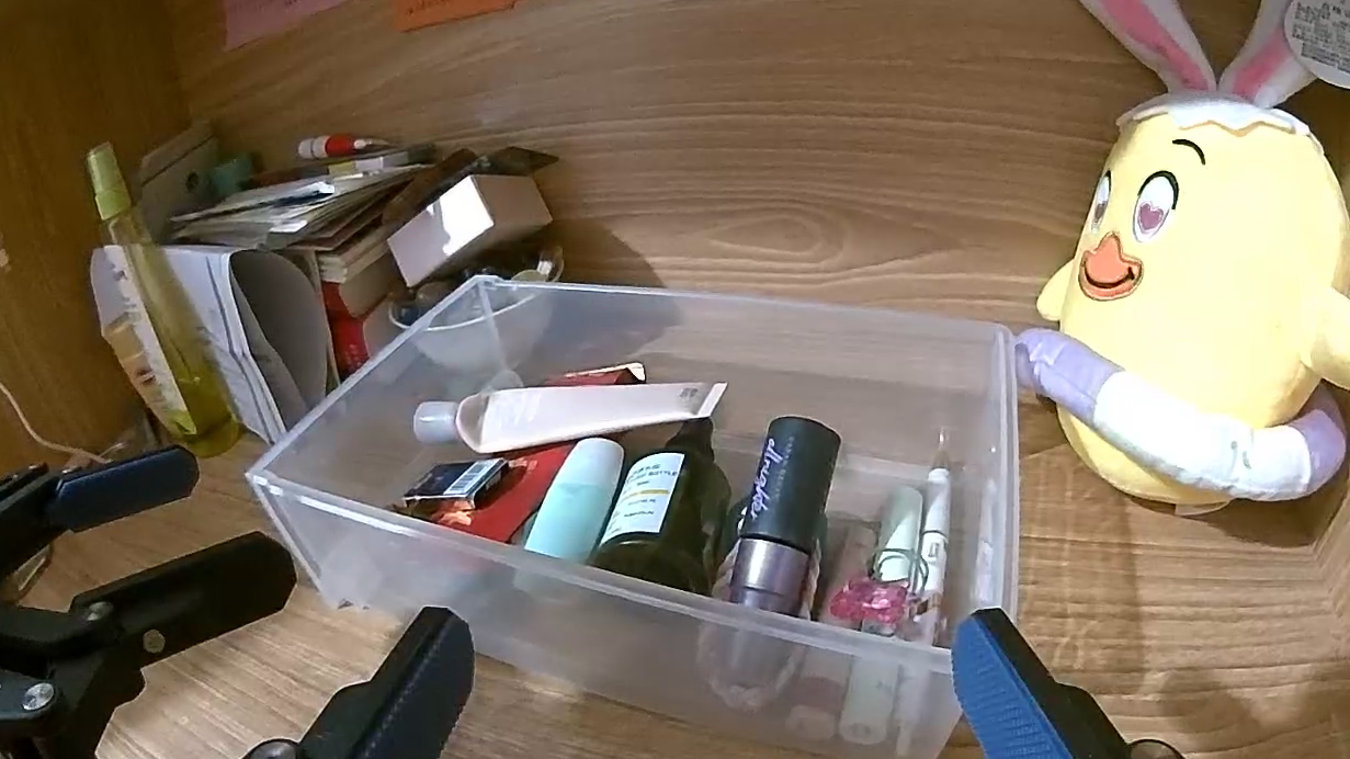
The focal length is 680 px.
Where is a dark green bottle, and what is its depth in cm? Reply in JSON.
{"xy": [662, 532], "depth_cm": 22.0}
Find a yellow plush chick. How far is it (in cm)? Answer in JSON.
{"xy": [1211, 269], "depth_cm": 18.4}
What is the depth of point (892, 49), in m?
0.29
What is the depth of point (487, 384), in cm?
34.3
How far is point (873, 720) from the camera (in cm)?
16.9
